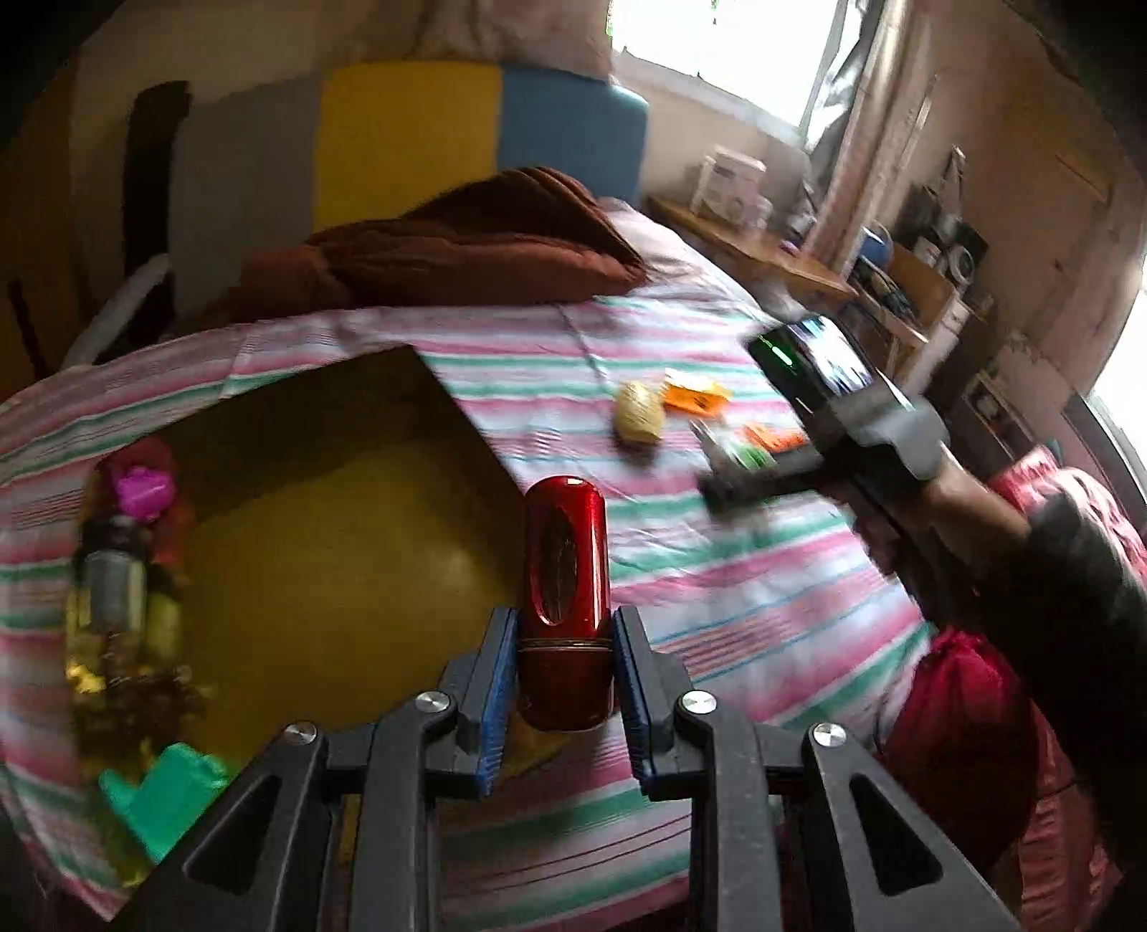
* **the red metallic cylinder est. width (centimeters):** 2.3
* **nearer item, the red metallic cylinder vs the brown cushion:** red metallic cylinder
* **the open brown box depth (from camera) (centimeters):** 24.9
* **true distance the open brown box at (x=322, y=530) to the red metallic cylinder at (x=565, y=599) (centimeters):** 20.3
